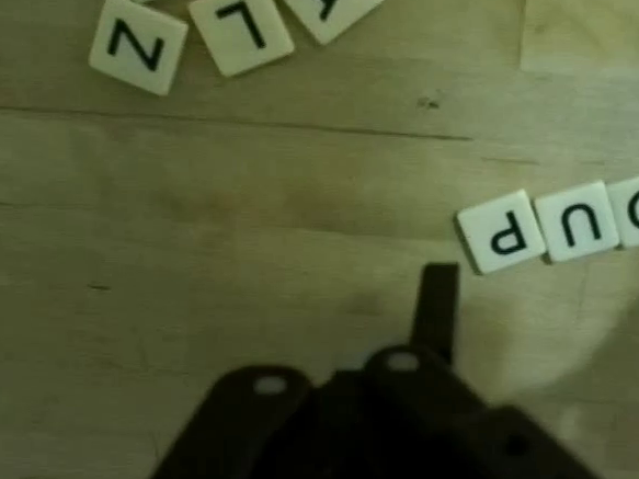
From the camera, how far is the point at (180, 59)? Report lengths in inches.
7.9in
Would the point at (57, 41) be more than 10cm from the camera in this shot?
Yes
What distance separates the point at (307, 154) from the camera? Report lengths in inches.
8.1in
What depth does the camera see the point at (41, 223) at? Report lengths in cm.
22.4cm
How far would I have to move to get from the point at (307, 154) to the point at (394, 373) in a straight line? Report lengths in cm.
9.8cm
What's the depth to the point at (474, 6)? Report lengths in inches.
7.3in
